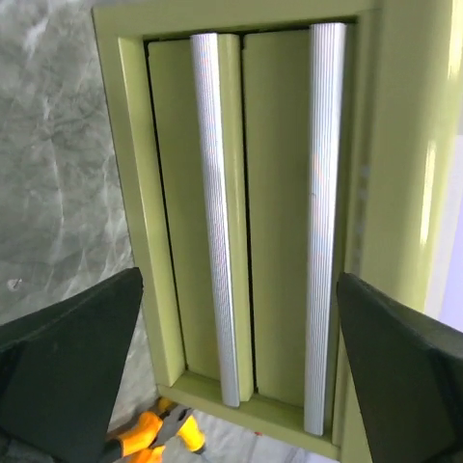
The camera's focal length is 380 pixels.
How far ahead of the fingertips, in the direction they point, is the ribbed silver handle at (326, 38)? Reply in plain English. The fingertips would draw even with the ribbed silver handle at (326, 38) after a forward move of 8.3 cm.
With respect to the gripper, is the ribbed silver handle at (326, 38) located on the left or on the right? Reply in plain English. Relative to my fingers, the ribbed silver handle at (326, 38) is on my right.
